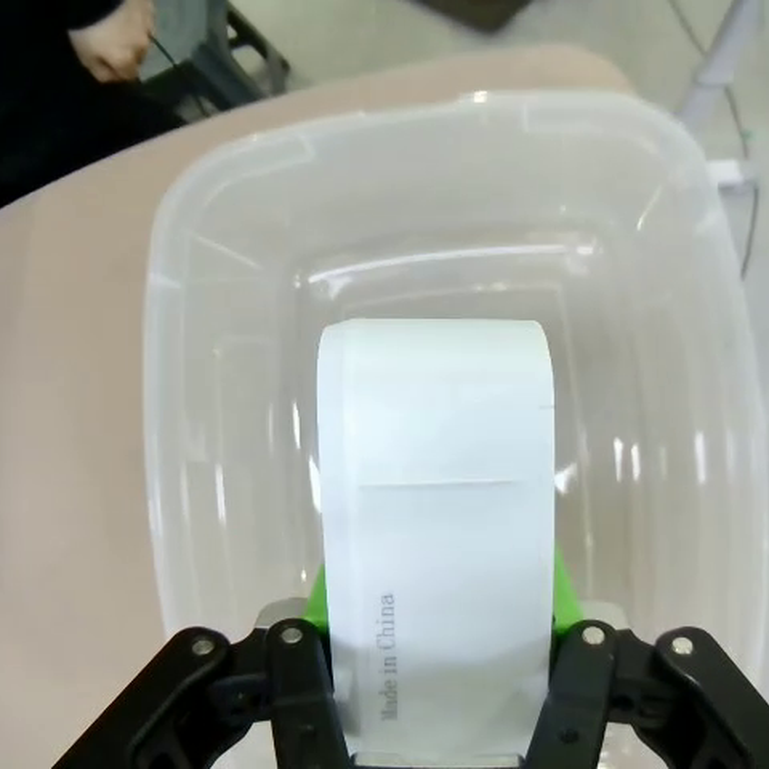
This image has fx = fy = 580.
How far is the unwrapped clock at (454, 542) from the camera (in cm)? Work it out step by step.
True size ~ 4.3 cm
Opposite edges: (322, 542), (555, 542)
Size in pixels = 555 - 322 = 233 px
Depth = focal length * true size / size in pixels = 580 * 4.3 / 233 = 10.7 cm
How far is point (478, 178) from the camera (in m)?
0.237
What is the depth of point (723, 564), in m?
0.181
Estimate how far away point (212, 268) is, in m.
0.228
